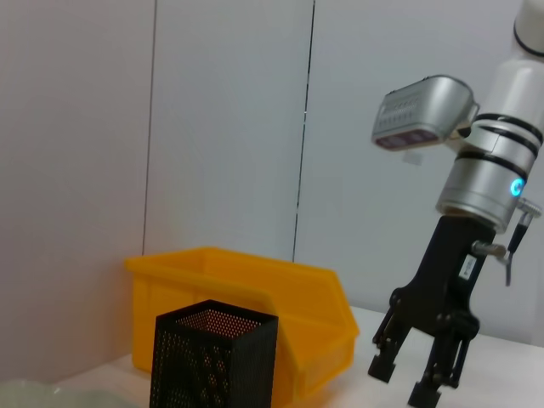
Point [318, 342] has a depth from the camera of 57 cm.
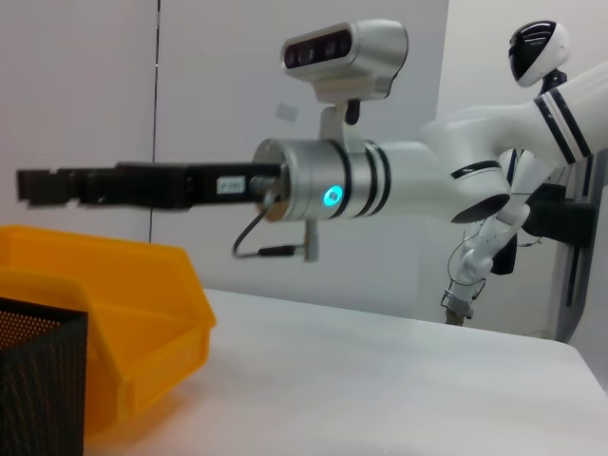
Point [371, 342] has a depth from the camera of 67 cm.
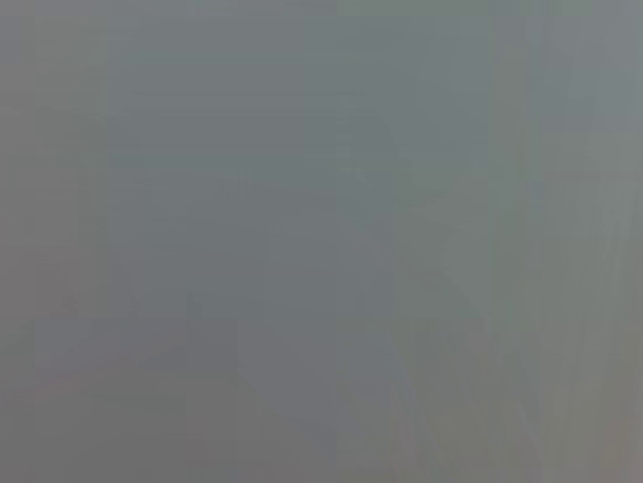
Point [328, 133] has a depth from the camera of 42 cm.
